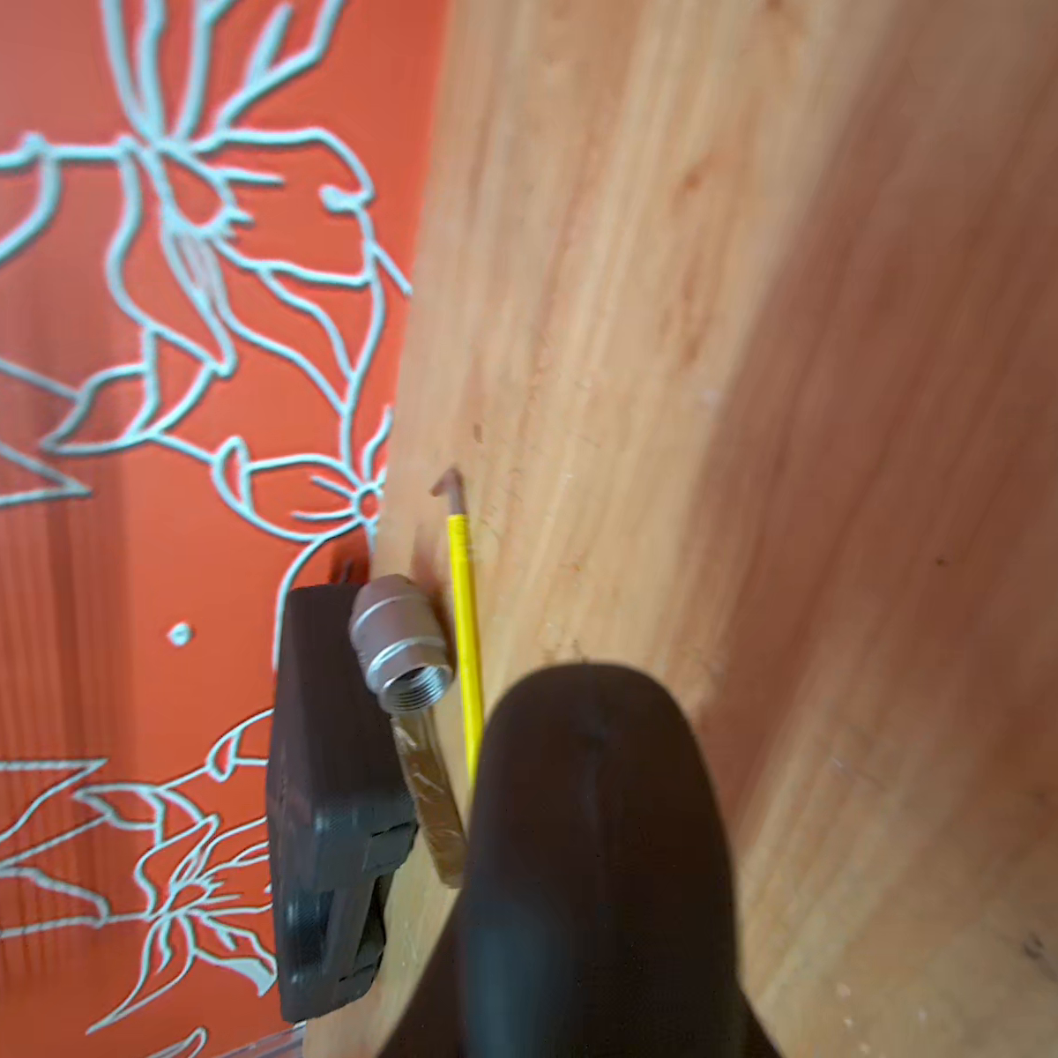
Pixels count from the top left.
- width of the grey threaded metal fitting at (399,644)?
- 4.5 cm.
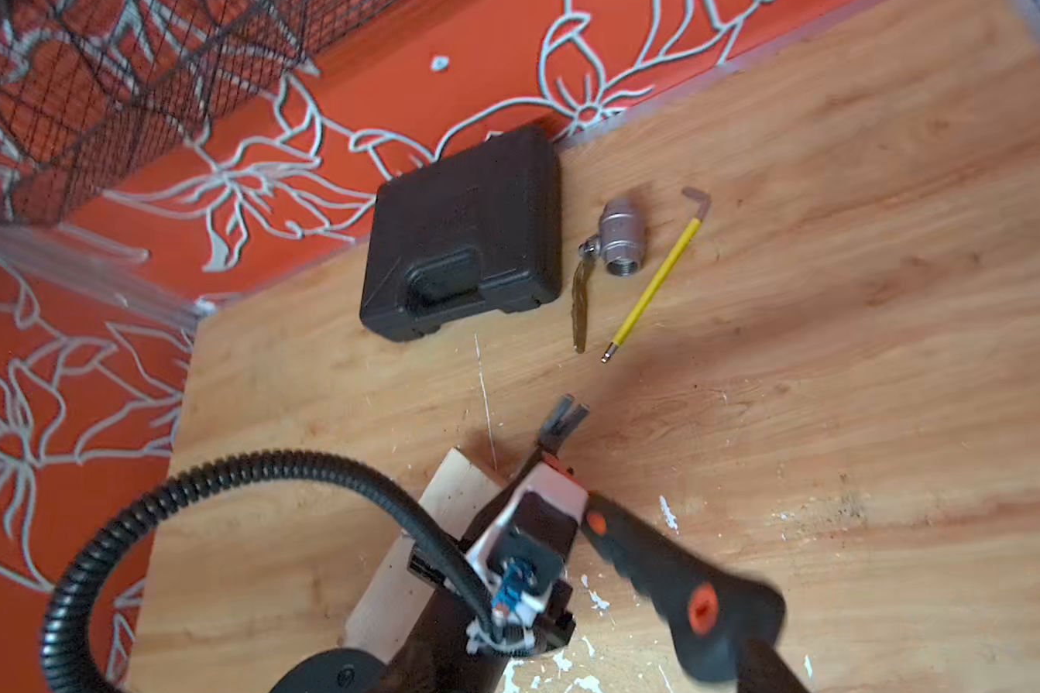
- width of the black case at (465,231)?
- 23.5 cm.
